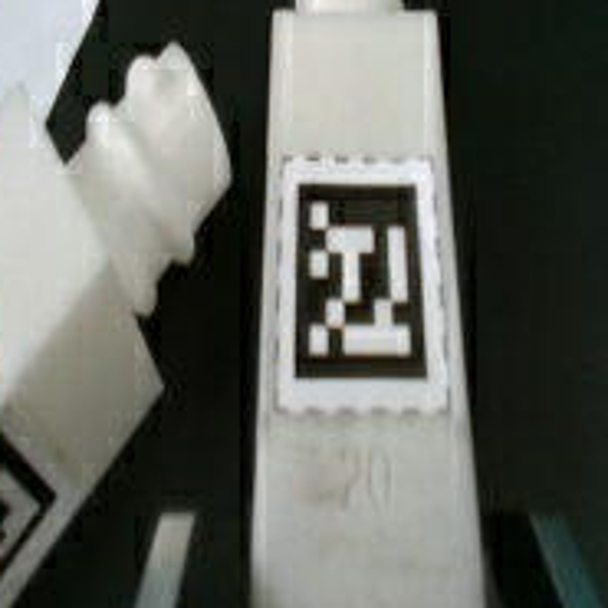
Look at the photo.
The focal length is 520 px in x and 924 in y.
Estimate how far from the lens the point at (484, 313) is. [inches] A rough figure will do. 4 in
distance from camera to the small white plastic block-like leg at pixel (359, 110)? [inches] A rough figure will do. 3 in
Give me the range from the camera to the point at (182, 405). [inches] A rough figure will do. 4 in
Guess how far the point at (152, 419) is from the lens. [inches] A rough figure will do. 4 in
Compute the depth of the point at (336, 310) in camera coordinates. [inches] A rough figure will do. 3 in
